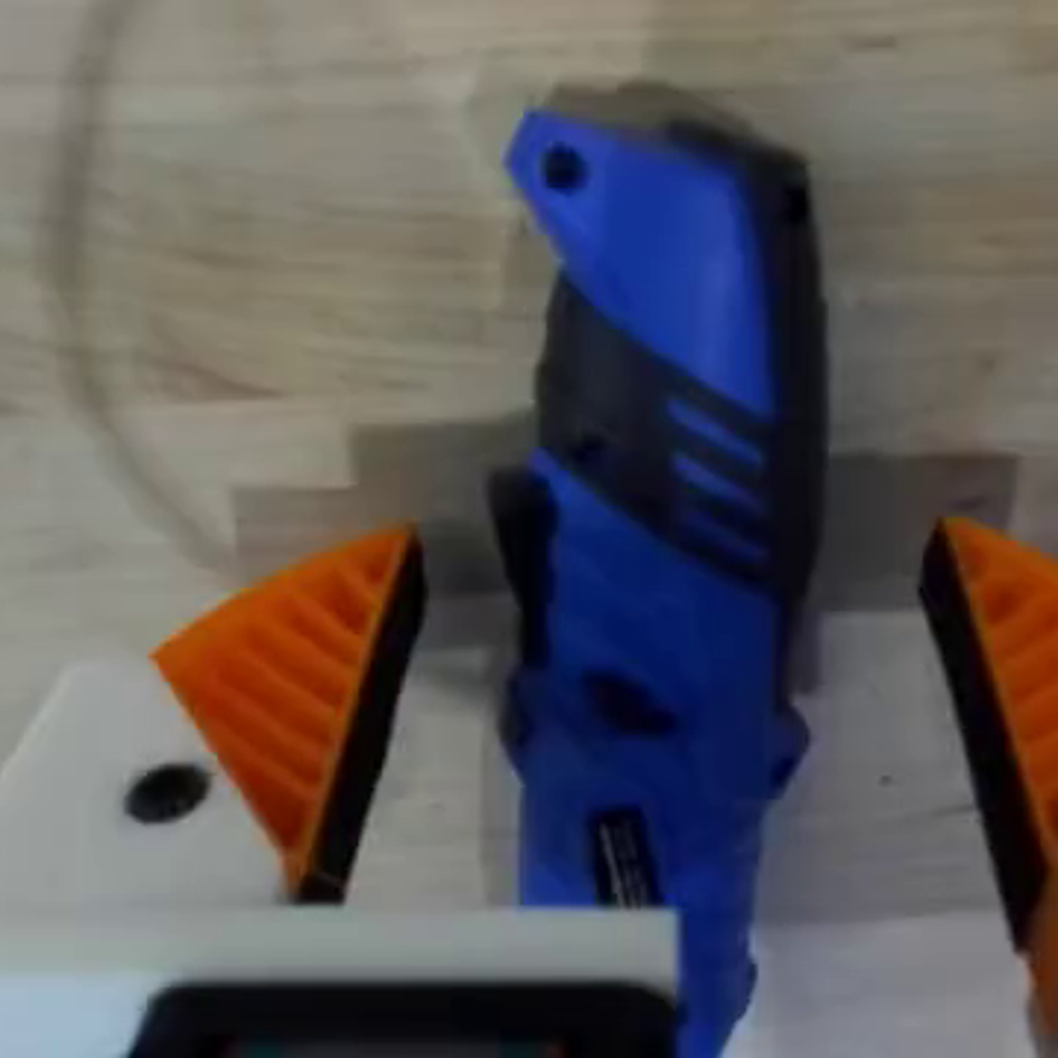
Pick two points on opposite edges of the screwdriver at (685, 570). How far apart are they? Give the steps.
Real span ≈ 5.1 cm
Edge pixels: (503, 563), (808, 576)
Span in pixels = √((808 − 503)² + (576 − 563)²) = 305 px
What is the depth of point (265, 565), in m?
0.204
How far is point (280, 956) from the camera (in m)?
0.104
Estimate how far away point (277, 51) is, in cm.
16.8
